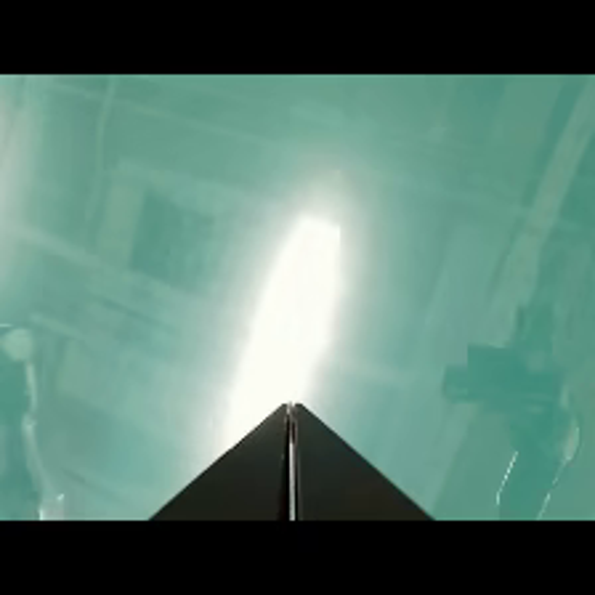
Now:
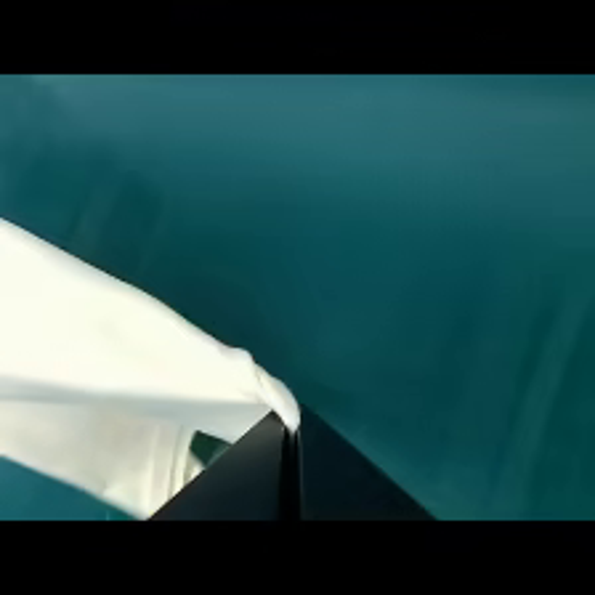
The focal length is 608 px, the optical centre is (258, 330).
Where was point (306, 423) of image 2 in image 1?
on the gripper
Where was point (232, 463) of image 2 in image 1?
on the gripper
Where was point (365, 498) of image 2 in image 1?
on the gripper
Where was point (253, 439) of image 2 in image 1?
on the gripper
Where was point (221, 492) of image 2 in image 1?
on the gripper
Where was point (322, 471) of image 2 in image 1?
on the gripper
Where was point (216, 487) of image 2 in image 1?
on the gripper
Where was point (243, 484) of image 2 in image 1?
on the gripper
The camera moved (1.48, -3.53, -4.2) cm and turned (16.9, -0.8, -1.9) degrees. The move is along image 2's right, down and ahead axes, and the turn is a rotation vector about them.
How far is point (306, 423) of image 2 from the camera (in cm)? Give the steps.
Match in image 1: it moves with the camera, so can't triangulate
Estimated depth ≈ 15.3 cm
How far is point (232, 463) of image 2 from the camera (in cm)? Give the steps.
Match in image 1: it moves with the camera, so can't triangulate
Estimated depth ≈ 12.7 cm
